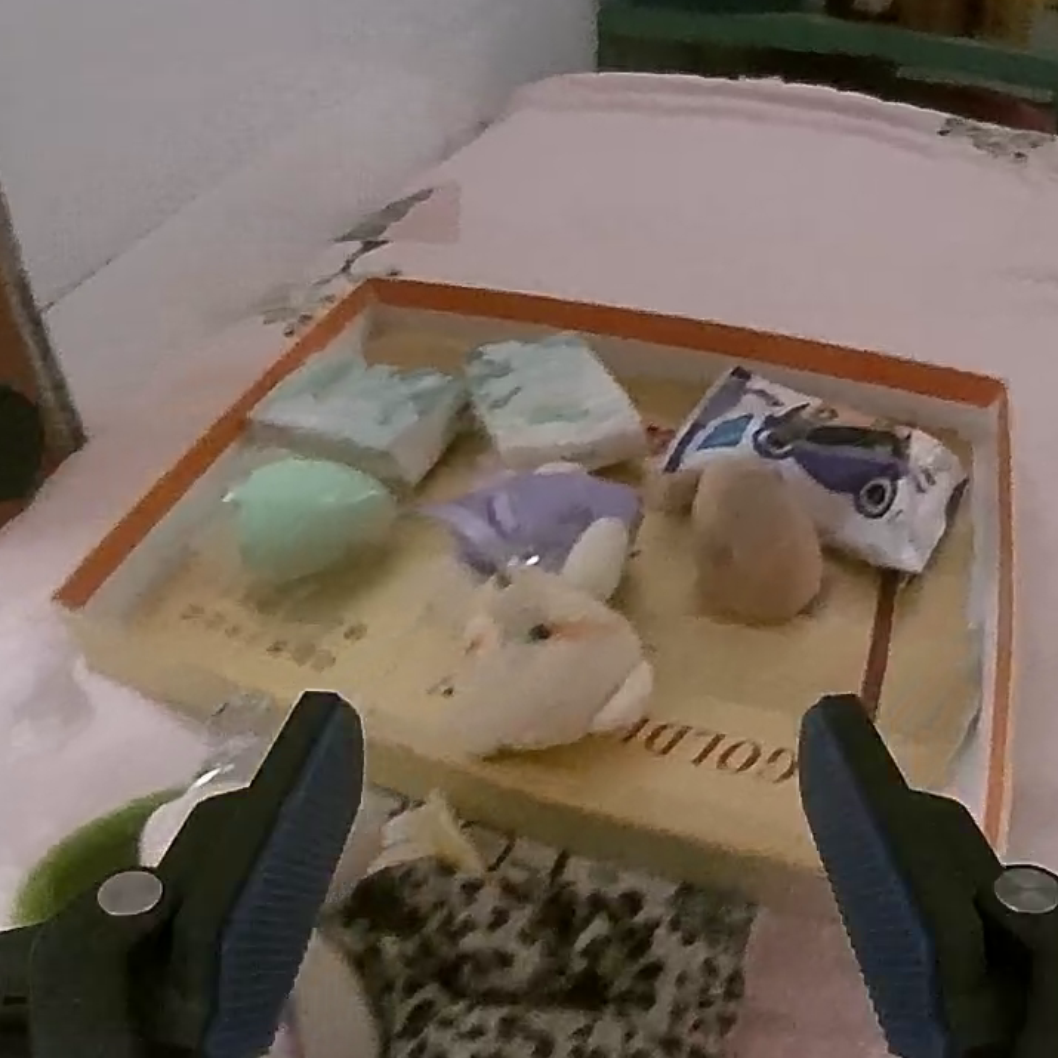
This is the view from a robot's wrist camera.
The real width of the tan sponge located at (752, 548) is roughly four centimetres.
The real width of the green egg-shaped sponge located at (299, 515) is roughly six centimetres.
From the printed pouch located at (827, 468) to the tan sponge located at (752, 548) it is five centimetres.
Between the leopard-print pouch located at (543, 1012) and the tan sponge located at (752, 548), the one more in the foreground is the leopard-print pouch.
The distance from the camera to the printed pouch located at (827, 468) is thirty-one centimetres.
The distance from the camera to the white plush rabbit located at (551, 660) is twenty-four centimetres.
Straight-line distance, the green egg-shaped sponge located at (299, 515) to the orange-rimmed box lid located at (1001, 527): twenty-four centimetres.
